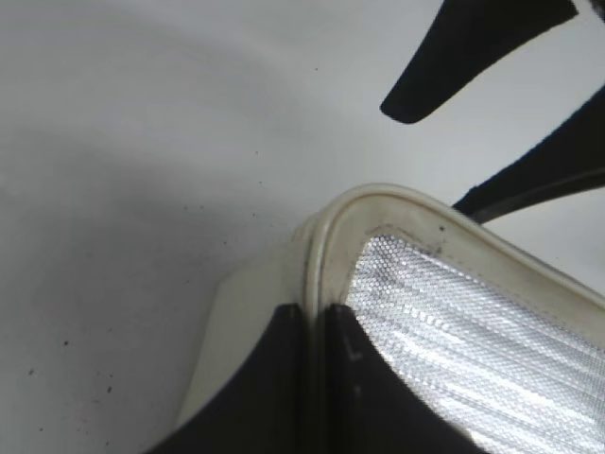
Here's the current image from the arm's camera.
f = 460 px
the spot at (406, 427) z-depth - 6.9cm
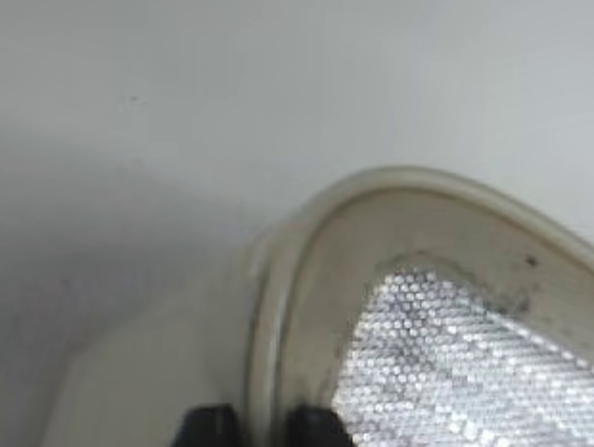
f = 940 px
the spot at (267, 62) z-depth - 30.8cm
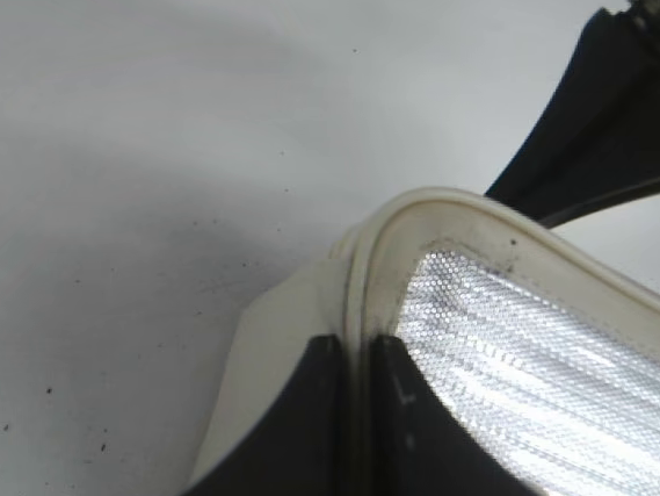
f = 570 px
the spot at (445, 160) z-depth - 31.4cm
